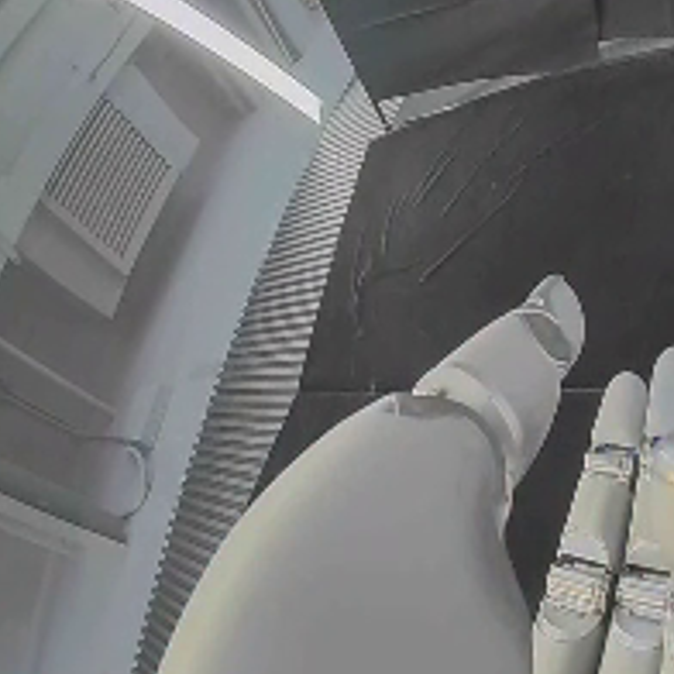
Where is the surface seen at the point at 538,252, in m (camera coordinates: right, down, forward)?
(0.439, -0.166, 0.997)

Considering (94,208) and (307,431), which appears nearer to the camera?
(307,431)

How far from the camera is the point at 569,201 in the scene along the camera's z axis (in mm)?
1000

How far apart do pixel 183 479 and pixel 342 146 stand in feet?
4.314

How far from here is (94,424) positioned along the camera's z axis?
6.846 ft

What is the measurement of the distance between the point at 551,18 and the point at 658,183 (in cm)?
53.9

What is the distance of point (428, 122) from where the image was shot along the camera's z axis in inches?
63.07

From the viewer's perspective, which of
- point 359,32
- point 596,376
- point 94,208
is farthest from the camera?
point 94,208

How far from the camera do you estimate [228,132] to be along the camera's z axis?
259.2 cm

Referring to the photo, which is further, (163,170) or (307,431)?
(163,170)

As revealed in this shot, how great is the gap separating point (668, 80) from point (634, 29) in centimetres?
17.1

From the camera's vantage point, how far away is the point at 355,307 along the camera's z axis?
141.7 centimetres

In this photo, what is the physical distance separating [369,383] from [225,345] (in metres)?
0.981

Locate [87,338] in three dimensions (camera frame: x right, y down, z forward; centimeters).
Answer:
(-117.8, -4.5, 215.1)

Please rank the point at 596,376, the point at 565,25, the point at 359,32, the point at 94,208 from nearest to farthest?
the point at 596,376 → the point at 565,25 → the point at 359,32 → the point at 94,208

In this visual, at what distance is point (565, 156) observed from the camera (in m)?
1.071

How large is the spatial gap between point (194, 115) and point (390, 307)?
1759 mm

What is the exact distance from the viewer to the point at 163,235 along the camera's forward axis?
237.0cm

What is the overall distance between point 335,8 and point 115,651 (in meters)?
1.906

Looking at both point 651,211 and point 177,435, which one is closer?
point 651,211

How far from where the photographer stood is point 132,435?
1.980m

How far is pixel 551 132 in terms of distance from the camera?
1.148 metres

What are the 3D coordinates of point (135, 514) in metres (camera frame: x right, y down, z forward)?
(-0.828, 0.511, 1.793)
